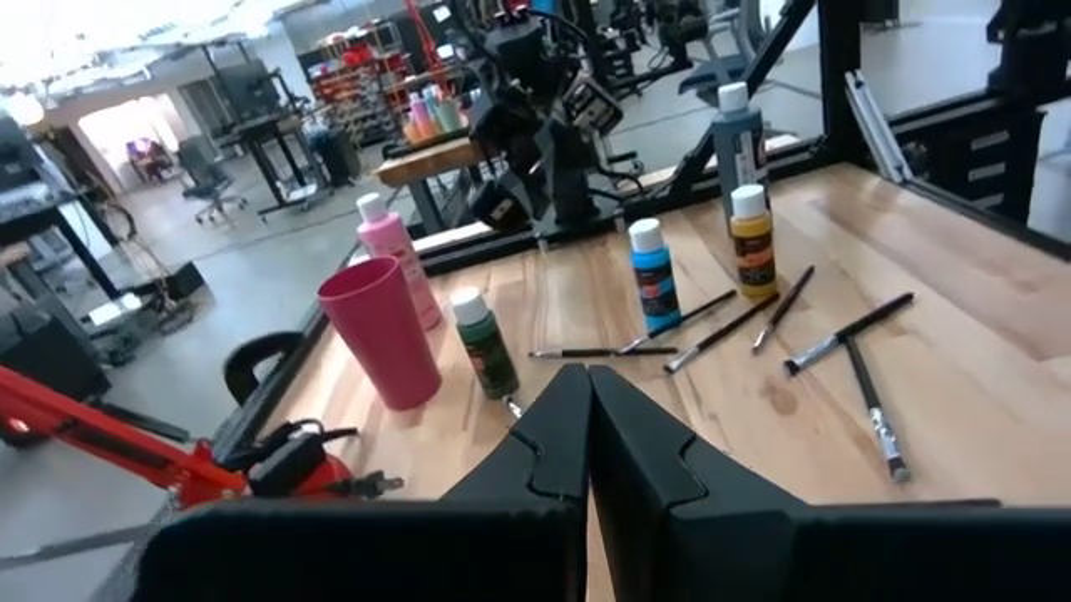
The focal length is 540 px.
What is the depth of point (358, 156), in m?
5.903
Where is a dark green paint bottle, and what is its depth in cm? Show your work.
Position in the image: (477, 325)
Endpoints: (462, 290), (505, 396)
Size in the image = sqrt((505 - 462)**2 + (396 - 290)**2) = 114 px
True size ~ 10.3 cm
Distance = focal length * true size / size in the image = 540 * 10.3 / 114 = 48.8 cm
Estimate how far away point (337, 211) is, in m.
5.037
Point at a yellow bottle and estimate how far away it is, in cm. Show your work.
Position in the image: (753, 219)
Endpoints: (748, 184), (756, 298)
Size in the image = sqrt((756 - 748)**2 + (298 - 184)**2) = 114 px
True size ~ 10.5 cm
Distance = focal length * true size / size in the image = 540 * 10.5 / 114 = 49.7 cm
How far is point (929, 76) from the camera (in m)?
3.306
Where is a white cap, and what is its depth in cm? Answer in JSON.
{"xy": [645, 231], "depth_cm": 46.4}
